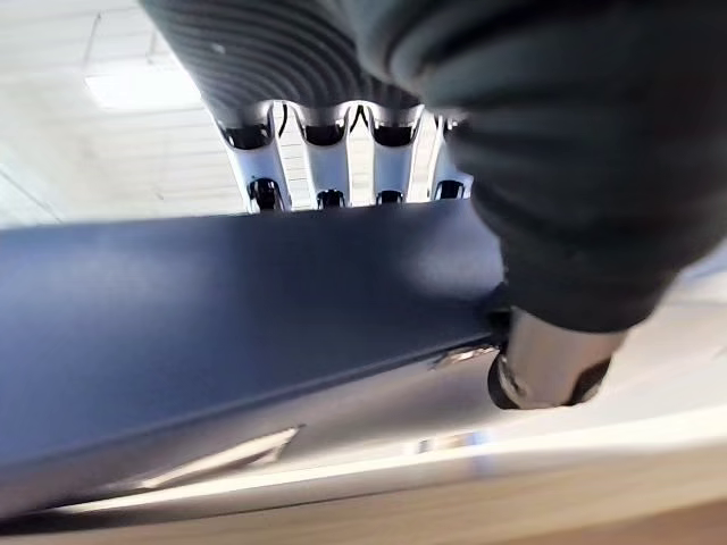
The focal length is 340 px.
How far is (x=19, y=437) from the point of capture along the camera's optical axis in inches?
2.95

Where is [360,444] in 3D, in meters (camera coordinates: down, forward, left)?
(0.065, 0.138, 0.005)

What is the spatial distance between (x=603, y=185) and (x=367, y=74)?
0.05 m

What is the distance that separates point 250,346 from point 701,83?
0.320ft

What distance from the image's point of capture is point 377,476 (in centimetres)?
10.5

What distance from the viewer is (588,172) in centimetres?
5.1

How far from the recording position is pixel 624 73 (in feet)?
0.13

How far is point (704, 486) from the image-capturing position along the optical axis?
95mm

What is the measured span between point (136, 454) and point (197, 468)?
25 mm

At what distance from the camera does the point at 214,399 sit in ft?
0.31

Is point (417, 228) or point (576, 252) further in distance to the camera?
point (417, 228)

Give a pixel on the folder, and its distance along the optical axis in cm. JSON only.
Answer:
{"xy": [228, 308], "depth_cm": 9.1}

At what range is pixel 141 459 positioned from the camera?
0.293 ft

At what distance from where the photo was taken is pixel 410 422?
0.424 feet

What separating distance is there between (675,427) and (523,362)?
7.4 centimetres

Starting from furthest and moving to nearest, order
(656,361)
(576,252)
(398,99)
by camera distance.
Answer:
(656,361) > (398,99) > (576,252)

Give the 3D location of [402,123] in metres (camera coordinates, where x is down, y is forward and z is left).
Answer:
(-0.049, 0.105, -0.009)

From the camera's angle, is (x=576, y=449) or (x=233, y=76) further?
(x=576, y=449)
